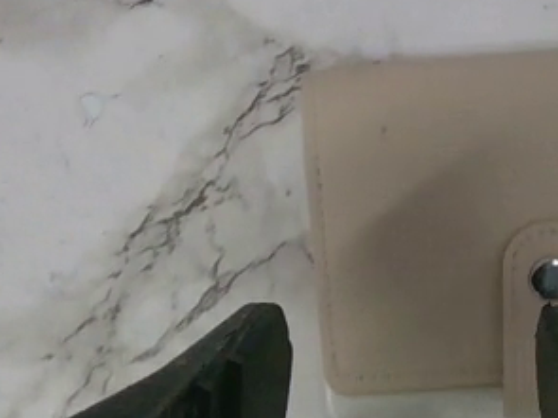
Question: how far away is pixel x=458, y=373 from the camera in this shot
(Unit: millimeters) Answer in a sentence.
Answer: It's about 184mm away.

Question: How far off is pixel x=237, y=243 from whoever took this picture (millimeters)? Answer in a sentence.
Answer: I'd estimate 205mm.

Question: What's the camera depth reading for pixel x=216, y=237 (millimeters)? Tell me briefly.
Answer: Roughly 206mm from the viewpoint.

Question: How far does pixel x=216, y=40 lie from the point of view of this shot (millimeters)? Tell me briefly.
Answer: 204mm.

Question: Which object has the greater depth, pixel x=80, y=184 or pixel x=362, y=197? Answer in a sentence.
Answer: I'd go with pixel x=80, y=184.

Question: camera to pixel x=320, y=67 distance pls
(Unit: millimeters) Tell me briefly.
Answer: 199mm from the camera.

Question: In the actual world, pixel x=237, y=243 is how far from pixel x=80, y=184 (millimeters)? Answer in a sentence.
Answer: The distance is about 41mm.

